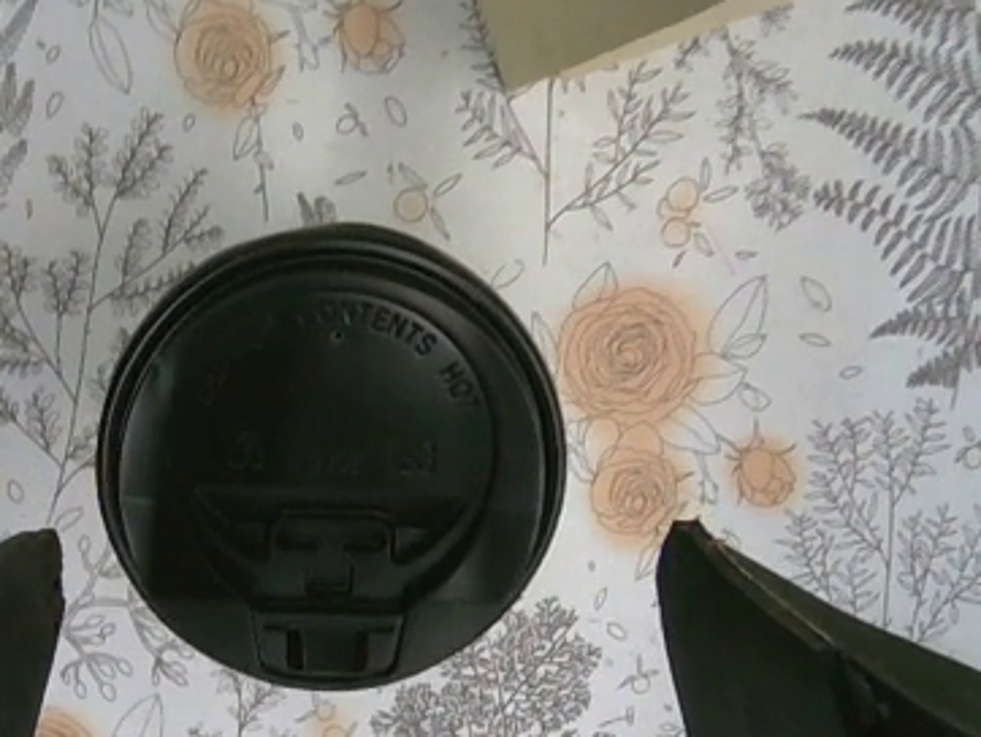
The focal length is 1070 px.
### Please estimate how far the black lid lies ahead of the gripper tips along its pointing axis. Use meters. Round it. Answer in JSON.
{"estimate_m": 0.04}

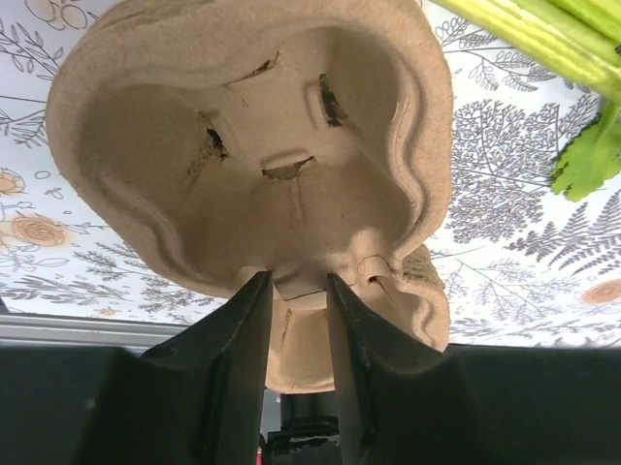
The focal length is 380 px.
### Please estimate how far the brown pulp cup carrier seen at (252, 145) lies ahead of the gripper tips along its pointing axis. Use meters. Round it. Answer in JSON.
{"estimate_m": 0.04}

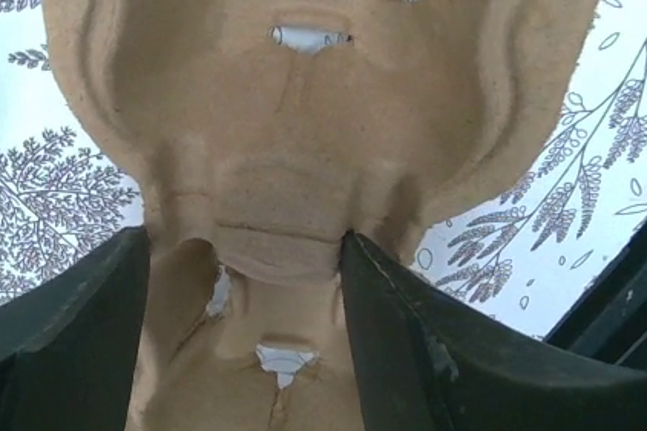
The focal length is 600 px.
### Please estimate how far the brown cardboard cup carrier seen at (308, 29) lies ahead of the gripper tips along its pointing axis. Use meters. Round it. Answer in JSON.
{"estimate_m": 0.04}

